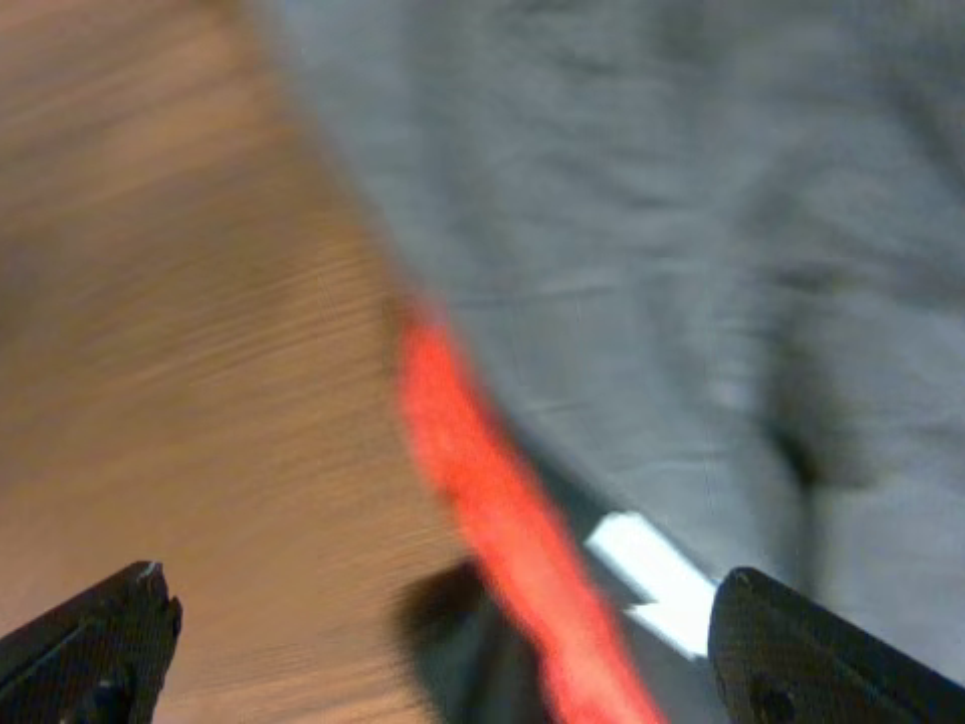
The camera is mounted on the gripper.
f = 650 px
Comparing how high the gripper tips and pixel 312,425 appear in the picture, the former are lower.
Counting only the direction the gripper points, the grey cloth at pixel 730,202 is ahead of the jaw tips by 17.9 cm.
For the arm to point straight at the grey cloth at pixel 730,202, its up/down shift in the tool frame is 2.3 cm up.
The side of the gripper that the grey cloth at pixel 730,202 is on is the right.
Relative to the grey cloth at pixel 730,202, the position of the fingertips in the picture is lower.
